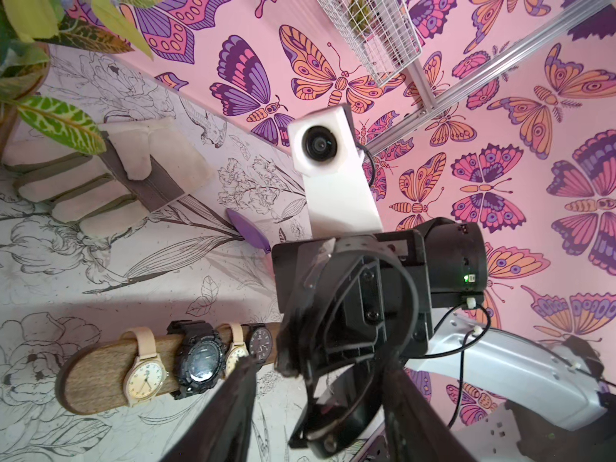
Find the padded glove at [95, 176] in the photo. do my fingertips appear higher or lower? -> Lower
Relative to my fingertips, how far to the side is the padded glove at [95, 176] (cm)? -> 29.2cm to the left
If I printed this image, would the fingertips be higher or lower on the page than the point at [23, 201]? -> Lower
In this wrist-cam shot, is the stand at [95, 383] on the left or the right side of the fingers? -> Left
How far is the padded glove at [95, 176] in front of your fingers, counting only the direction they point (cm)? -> 26.5cm
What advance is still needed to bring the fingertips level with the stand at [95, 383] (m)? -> 0.070m
